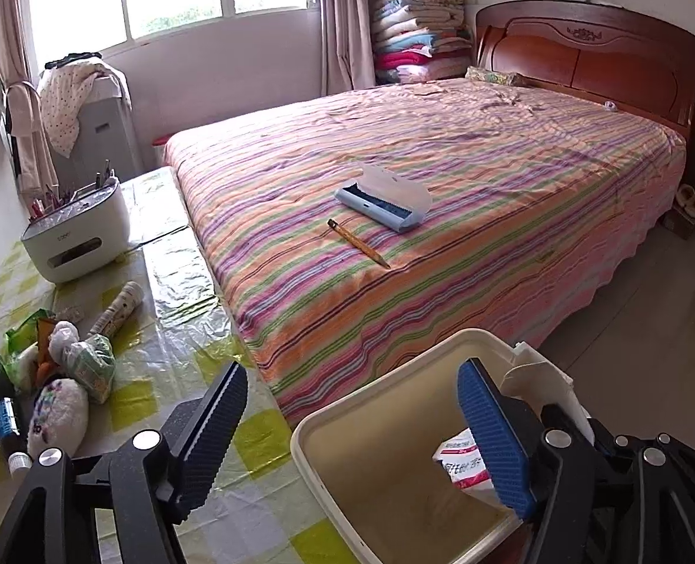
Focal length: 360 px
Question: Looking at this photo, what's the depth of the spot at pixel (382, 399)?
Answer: about 30.4cm

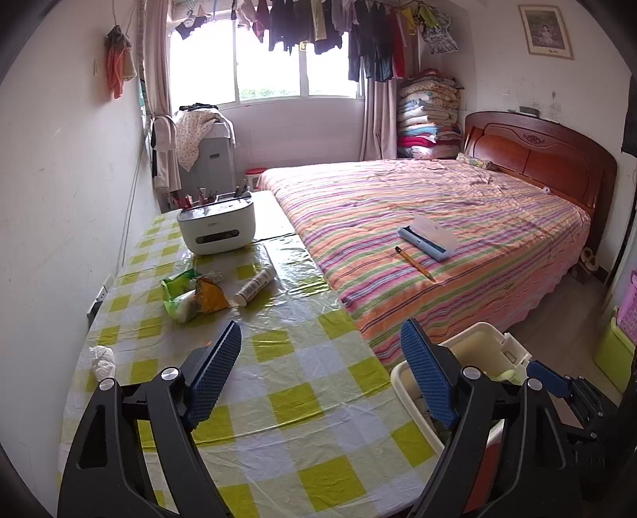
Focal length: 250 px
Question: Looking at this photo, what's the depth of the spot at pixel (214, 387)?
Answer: about 8.1cm

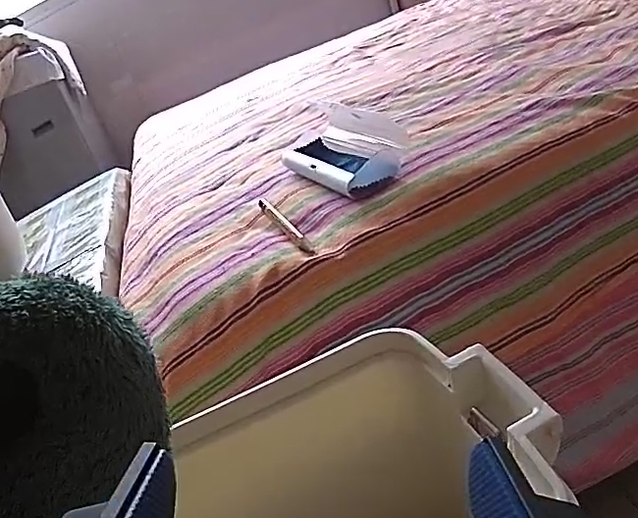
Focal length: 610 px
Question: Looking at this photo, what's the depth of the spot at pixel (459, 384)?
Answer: about 27.1cm

